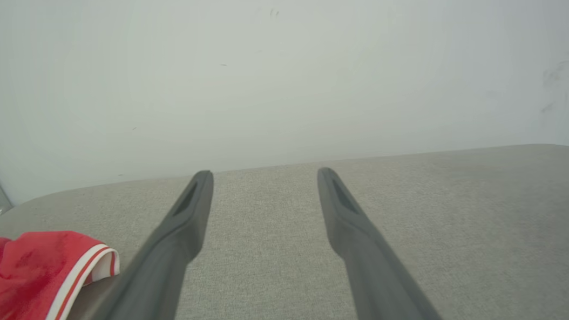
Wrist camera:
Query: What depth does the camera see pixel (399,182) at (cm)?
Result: 39.4
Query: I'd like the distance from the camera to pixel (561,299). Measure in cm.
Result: 21.9
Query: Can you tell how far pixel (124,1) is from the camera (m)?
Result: 0.454
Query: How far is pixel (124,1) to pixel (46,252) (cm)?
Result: 44.6
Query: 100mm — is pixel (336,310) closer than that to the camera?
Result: No.
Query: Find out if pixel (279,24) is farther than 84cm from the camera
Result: No.
